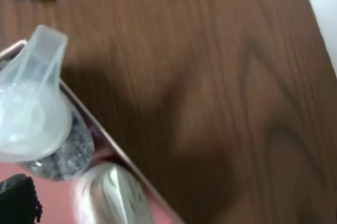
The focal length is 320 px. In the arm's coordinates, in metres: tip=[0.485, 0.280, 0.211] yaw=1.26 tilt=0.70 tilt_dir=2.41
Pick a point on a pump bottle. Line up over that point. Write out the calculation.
Pump bottle: pixel (21, 113)
Where the gripper would land: (105, 169)
Error right in the image ~ -0.056 m
Error up in the image ~ 0.034 m
Image right, in the arm's axes = (cos(yaw), sin(yaw)) = (cos(1.26), sin(1.26)) = (0.306, 0.952)
Image up, in the arm's axes = (-sin(yaw), cos(yaw)) = (-0.952, 0.306)
Move = error right * image right + error up * image up = -0.056 * (0.306, 0.952) + 0.034 * (-0.952, 0.306) = (-0.050, -0.043) m
Goal = tip + move = (0.485, 0.280) + (-0.050, -0.043) = (0.435, 0.237) m
Length of the move = sqrt((-0.050)**2 + (-0.043)**2) = 0.066 m
Lined up before the move (within 0.02 m)? 0.066 >= 0.02, so no
